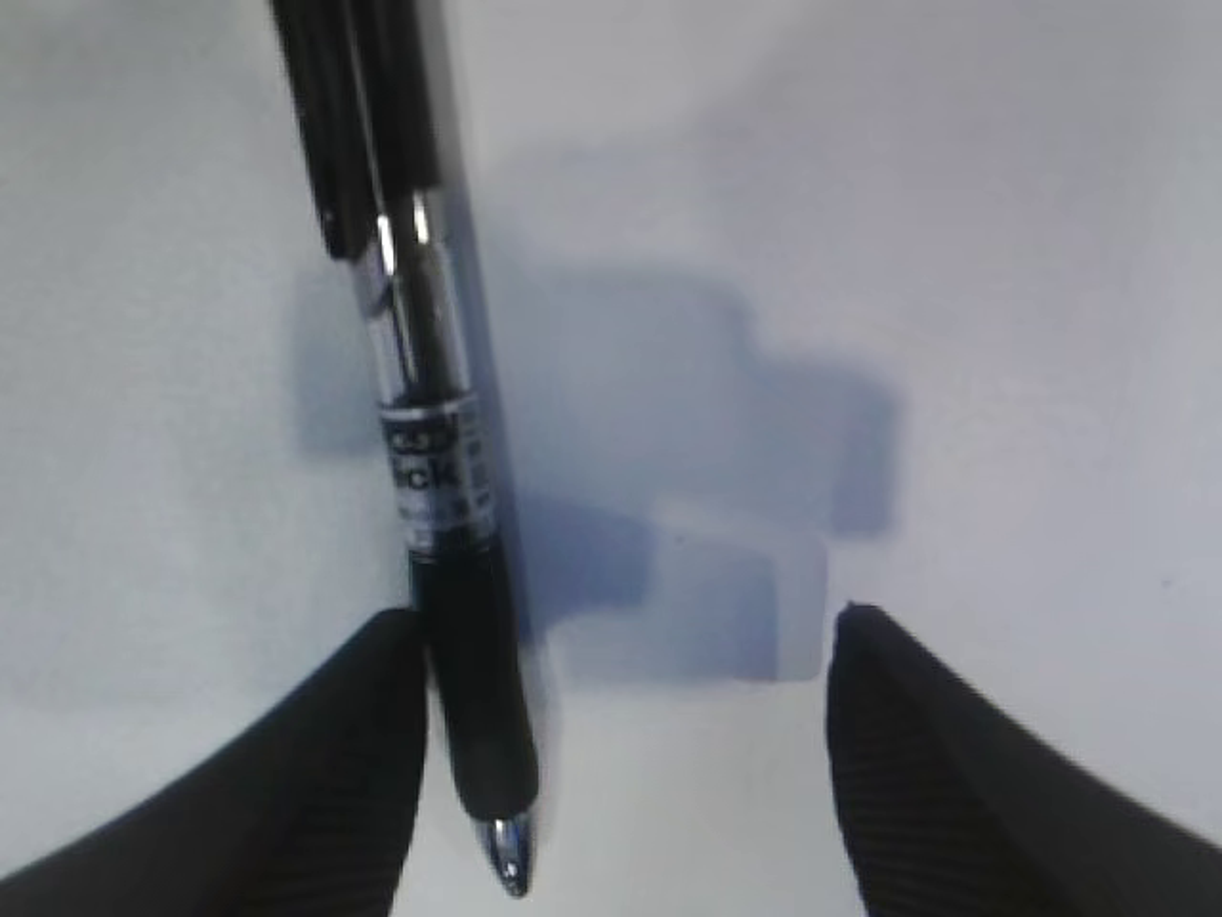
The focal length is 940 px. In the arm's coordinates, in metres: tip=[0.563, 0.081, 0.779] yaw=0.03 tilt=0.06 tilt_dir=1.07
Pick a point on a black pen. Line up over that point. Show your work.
Black pen: at (443, 497)
Going straight down, the gripper lands at: (626, 645)
Error right in the image ≈ -0.022 m
Error up in the image ≈ 0.026 m
Image right, in the arm's axes = (cos(yaw), sin(yaw)) = (cos(0.03), sin(0.03)) = (1.000, 0.030)
Image up, in the arm's axes = (-sin(yaw), cos(yaw)) = (-0.030, 1.000)
Move = error right × image right + error up × image up = -0.022 × (1.000, 0.030) + 0.026 × (-0.030, 1.000) = (-0.023, 0.025) m
Goal = tip + move = (0.563, 0.081) + (-0.023, 0.025) = (0.540, 0.106) m
Length of the move = √((-0.023)² + 0.025²) = 0.034 m
Lined up to begin with (within 0.02 m)? 0.034 ≥ 0.02, so no
